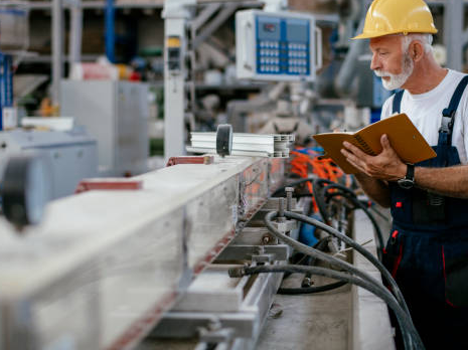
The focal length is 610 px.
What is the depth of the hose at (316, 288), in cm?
164.4
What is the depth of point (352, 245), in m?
1.556
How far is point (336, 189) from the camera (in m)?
2.180
